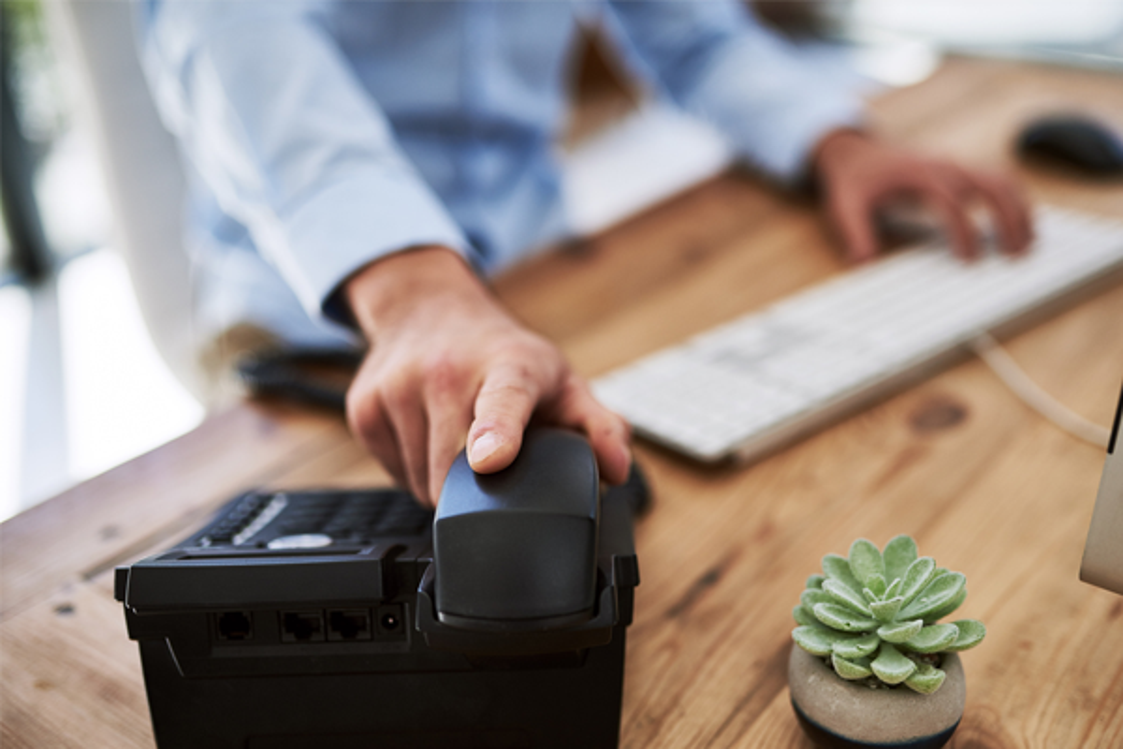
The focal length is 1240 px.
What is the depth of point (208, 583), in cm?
43.4
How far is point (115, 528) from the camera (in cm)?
59.9
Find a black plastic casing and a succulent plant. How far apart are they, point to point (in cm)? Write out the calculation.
Black plastic casing: pixel (382, 663), depth ≈ 44.4 cm
Succulent plant: pixel (884, 615), depth ≈ 42.3 cm
Gap across the image ≈ 17.5 cm
Depth gap = 44.4 - 42.3 = 2.1 cm
Total distance = √(gap across the image² + depth gap²) = √(17.5² + 2.1²) = 17.6 cm
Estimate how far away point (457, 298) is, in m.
0.59
